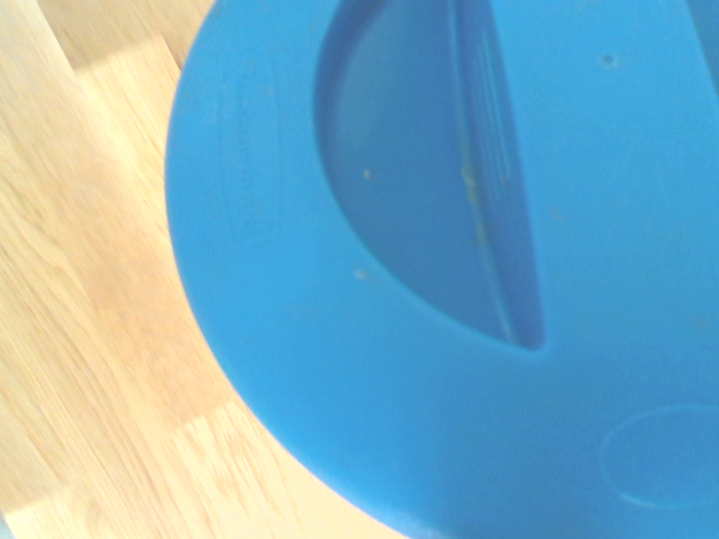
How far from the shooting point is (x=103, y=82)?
1.206 feet

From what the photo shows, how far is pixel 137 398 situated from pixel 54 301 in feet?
0.228

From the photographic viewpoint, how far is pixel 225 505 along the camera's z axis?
0.385m

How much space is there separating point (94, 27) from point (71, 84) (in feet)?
0.107

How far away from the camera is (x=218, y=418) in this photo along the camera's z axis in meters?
0.382

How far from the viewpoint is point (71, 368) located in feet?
1.240

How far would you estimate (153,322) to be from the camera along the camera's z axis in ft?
1.242

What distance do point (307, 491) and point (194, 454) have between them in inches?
2.62

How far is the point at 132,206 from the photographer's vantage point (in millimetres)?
376

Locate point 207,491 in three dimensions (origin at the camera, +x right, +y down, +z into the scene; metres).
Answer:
(-0.086, 0.127, 0.383)

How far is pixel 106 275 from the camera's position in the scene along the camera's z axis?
0.376 m

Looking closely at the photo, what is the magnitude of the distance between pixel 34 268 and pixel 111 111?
0.095m

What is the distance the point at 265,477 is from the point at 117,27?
0.259 metres

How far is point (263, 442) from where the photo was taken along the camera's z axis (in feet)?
1.258

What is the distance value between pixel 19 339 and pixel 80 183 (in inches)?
3.60

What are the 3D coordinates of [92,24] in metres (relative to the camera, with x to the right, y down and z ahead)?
(-0.142, -0.127, 0.364)

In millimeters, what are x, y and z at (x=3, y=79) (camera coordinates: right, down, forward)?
(-188, -97, 362)

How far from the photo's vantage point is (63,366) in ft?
1.239
